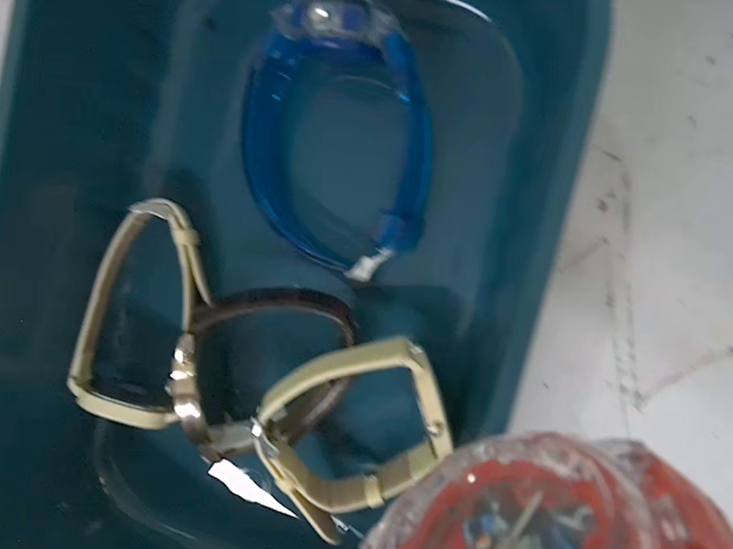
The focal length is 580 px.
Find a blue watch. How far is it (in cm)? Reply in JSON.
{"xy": [339, 31], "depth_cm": 18.0}
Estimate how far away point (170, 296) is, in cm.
23.5
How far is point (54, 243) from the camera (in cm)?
20.4
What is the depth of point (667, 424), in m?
0.205
